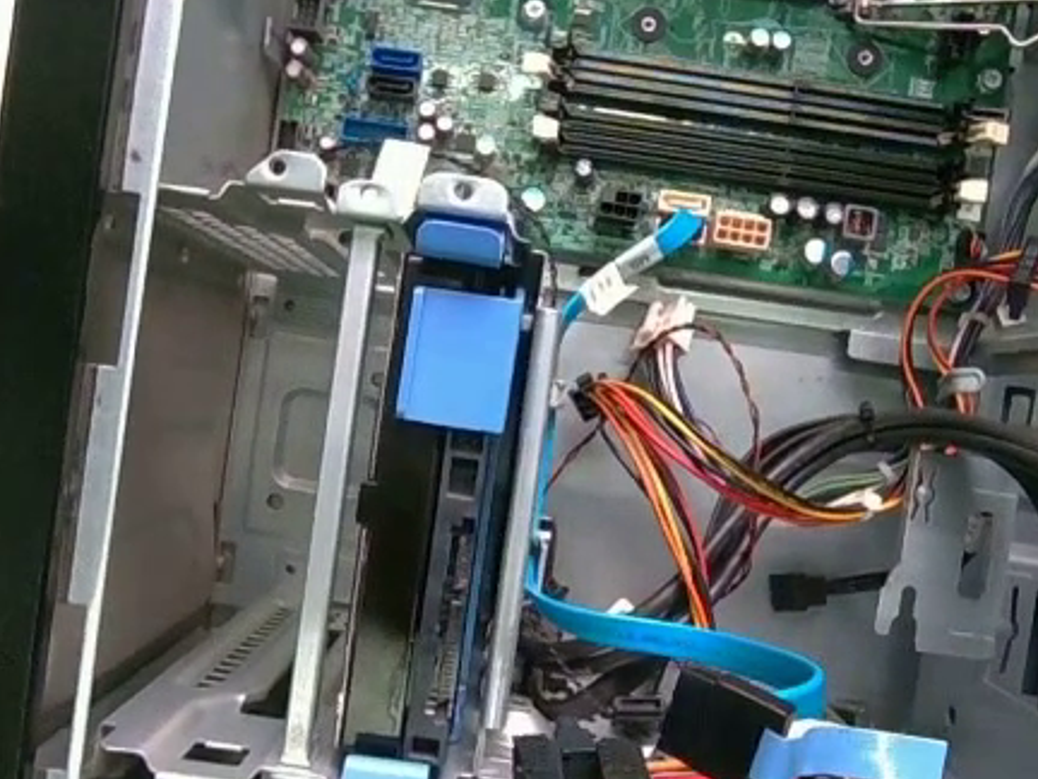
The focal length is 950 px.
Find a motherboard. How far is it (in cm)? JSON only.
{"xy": [597, 10], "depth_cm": 31.9}
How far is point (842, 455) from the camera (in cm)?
29.0
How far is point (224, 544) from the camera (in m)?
0.336
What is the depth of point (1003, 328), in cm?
30.2
